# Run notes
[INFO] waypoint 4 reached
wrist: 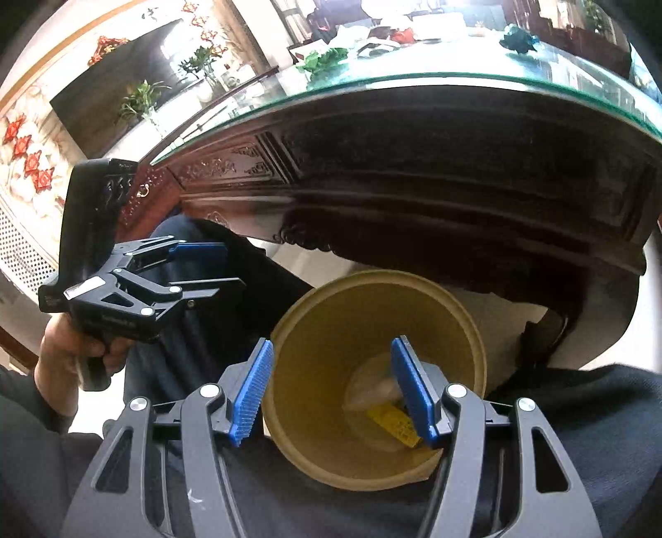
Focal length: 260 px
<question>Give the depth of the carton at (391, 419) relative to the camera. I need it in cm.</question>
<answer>38.7cm</answer>
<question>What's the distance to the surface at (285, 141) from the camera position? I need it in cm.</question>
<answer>27.9cm</answer>
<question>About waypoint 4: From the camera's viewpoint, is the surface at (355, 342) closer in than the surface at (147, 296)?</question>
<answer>no</answer>
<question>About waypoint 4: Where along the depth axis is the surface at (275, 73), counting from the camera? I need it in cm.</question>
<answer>167.7cm</answer>
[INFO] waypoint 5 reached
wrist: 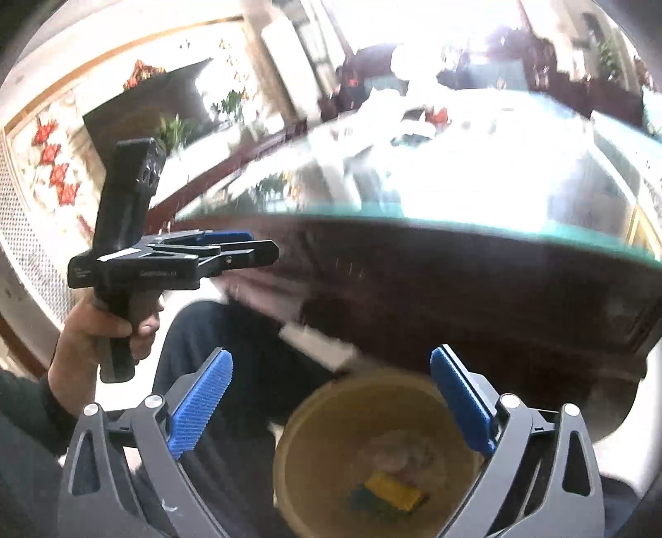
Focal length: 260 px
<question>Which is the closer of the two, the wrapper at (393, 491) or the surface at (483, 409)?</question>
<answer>the surface at (483, 409)</answer>
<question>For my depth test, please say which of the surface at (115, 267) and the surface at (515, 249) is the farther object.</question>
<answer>the surface at (515, 249)</answer>
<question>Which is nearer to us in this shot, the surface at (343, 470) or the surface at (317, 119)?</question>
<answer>the surface at (343, 470)</answer>
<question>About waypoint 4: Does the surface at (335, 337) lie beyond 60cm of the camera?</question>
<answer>no</answer>
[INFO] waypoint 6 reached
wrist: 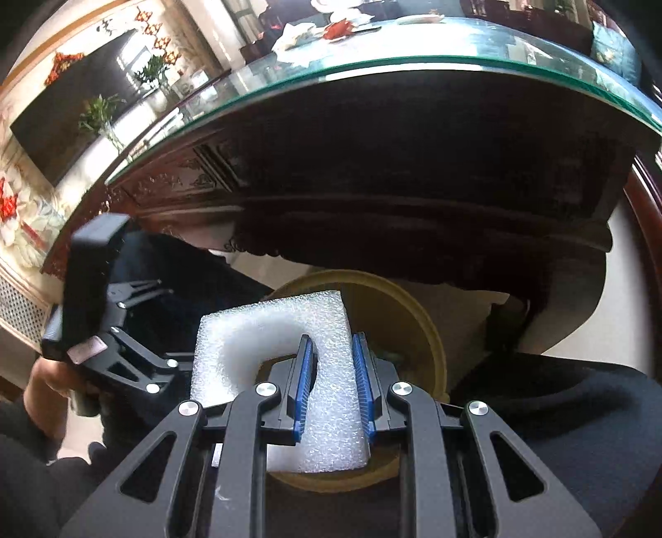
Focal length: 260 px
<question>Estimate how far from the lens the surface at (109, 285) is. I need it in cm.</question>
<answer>17.9cm</answer>
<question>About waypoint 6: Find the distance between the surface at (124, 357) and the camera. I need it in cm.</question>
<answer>13.0cm</answer>
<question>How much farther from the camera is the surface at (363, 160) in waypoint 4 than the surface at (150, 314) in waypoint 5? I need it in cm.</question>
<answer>7.5cm</answer>
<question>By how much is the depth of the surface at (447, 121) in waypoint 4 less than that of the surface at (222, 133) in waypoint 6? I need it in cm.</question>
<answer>6.7cm</answer>
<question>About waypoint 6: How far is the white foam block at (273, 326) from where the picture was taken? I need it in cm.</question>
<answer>12.8cm</answer>
